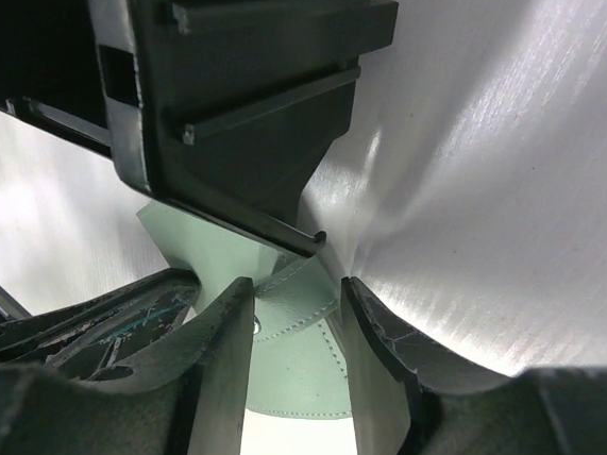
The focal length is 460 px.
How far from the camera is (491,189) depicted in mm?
116

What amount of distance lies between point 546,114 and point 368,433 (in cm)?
7.9

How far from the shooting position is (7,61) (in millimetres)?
143

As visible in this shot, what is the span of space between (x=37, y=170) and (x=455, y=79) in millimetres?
250

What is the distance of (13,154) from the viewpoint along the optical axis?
11.02 inches

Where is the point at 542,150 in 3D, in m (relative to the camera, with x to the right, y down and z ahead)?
(0.055, -0.018, 0.105)

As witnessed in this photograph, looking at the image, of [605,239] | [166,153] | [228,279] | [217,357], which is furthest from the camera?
[228,279]

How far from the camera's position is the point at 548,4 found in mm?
94

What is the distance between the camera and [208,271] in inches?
7.41

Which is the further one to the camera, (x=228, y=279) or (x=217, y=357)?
(x=228, y=279)

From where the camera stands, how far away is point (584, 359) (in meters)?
0.120

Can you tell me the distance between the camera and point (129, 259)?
0.813ft

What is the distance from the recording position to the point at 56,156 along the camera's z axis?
247 millimetres

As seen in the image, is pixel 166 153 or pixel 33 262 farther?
pixel 33 262

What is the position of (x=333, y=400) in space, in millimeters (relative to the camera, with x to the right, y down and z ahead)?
(11, 63, 166)

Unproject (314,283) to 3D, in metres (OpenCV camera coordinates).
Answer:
(0.004, 0.019, 0.157)

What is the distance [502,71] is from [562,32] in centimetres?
1.4

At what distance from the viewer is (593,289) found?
0.111 m

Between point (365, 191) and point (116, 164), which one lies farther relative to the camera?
point (365, 191)

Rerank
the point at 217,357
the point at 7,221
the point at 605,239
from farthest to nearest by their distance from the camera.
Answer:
the point at 7,221 > the point at 605,239 > the point at 217,357

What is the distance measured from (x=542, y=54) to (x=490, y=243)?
0.157 feet

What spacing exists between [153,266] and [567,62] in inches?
7.84

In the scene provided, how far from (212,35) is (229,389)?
0.070m
